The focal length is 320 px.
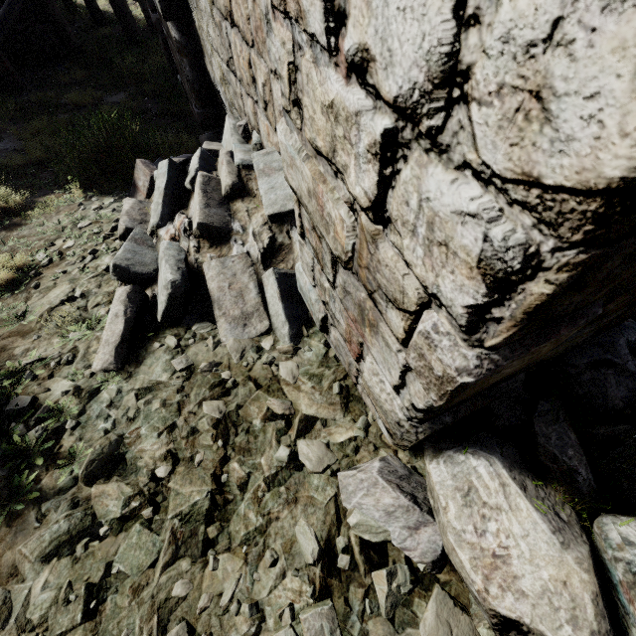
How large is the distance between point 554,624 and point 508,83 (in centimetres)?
161

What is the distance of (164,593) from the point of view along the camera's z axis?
138 centimetres

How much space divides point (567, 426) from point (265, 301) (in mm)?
1988

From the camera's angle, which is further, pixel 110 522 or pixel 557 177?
pixel 110 522

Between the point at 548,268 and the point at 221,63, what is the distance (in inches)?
173

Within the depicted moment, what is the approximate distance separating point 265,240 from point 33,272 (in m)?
2.31

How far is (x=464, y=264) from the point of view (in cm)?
67

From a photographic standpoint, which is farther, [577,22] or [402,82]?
[402,82]

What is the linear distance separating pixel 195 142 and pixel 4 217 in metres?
2.71

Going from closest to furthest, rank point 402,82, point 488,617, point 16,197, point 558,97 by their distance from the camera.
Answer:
point 558,97, point 402,82, point 488,617, point 16,197

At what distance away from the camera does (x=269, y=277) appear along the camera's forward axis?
96.8 inches

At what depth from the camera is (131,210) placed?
3.43m

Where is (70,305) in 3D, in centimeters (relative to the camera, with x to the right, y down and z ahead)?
(-200, -10, 256)

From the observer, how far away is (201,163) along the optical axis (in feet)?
10.5

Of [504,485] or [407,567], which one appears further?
[407,567]

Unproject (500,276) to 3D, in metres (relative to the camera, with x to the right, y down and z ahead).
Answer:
(0.34, -0.08, 0.59)

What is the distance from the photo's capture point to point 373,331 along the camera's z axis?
1.35 m

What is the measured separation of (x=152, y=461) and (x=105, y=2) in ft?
70.8

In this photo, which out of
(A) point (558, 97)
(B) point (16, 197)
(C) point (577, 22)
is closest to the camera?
(C) point (577, 22)

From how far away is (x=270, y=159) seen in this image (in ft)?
9.29

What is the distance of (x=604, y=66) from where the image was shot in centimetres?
35

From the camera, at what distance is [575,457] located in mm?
1257

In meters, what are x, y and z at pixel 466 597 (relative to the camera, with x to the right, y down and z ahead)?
(0.62, 1.17, 1.33)
